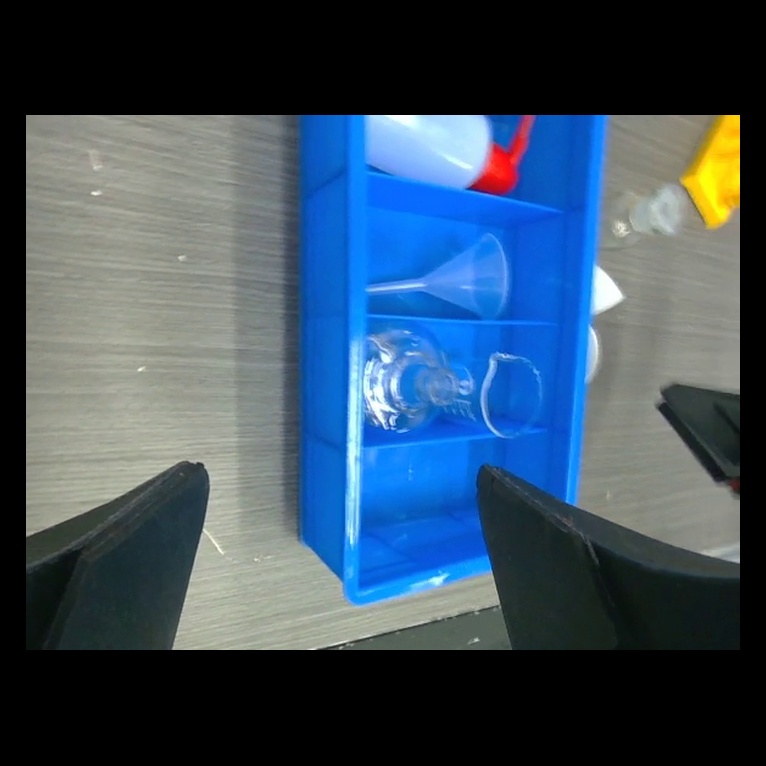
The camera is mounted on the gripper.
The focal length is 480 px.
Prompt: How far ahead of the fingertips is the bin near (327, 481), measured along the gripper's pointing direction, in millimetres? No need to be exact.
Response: 76

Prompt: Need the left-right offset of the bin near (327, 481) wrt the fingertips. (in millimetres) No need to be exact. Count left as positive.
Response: 11

